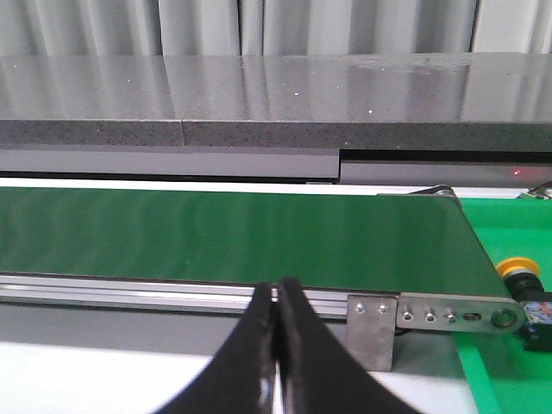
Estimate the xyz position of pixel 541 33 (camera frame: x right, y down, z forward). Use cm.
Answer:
(66.2, -40.5, 105.7)

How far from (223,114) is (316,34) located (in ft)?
2.25

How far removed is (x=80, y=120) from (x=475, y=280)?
1.795 ft

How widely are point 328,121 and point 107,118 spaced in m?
0.32

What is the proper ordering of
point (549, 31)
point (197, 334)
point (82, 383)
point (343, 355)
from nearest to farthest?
point (343, 355), point (82, 383), point (197, 334), point (549, 31)

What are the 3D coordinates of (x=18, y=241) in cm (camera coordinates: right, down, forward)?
(-21.9, 3.8, 36.8)

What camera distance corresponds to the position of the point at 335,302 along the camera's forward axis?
30.3 centimetres

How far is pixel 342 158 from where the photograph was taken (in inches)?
24.07

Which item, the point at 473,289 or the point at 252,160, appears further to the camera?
the point at 252,160

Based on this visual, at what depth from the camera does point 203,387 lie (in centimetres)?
6.8

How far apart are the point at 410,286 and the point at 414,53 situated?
36.94 inches

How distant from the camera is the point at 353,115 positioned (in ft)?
1.95

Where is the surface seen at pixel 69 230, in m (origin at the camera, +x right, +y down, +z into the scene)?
(-0.182, 0.030, 0.382)

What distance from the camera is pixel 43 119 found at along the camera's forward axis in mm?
618

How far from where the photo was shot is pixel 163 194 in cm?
44.2

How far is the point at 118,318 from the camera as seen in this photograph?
0.38 metres

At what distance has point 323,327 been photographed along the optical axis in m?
0.09

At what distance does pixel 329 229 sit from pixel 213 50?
0.97 meters

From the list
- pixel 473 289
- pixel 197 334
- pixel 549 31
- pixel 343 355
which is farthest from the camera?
pixel 549 31

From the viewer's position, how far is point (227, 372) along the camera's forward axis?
0.237ft

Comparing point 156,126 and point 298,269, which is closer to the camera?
point 298,269

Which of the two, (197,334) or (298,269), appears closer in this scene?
(298,269)
